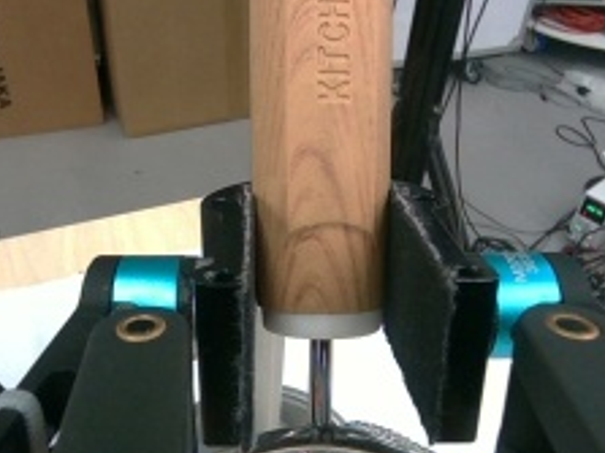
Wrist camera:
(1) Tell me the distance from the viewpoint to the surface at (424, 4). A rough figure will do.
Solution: ~125 cm
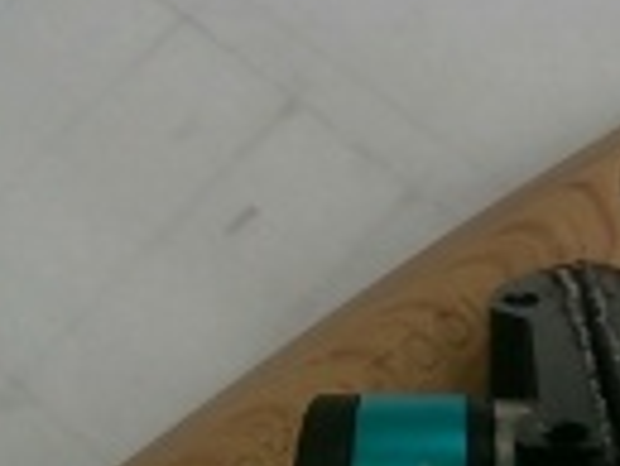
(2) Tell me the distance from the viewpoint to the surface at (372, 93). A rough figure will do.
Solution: ~14 cm
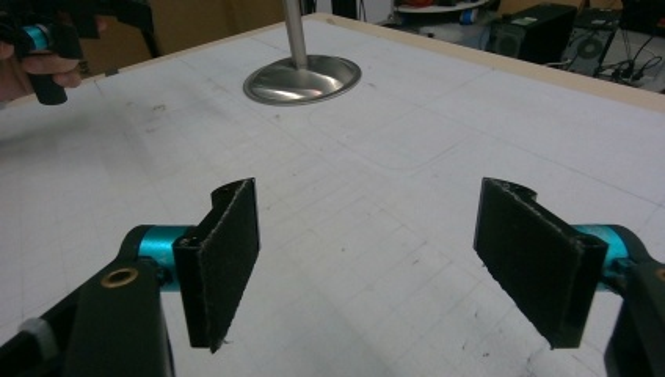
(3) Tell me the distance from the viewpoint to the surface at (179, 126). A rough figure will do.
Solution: ~37 cm
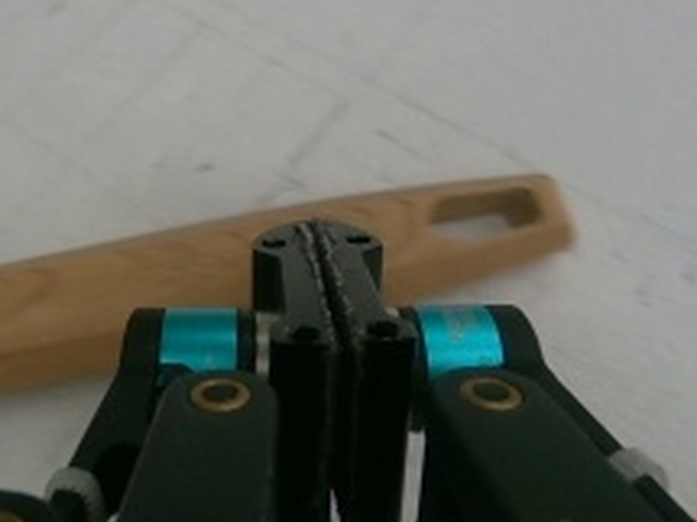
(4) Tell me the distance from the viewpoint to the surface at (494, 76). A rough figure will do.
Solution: ~16 cm
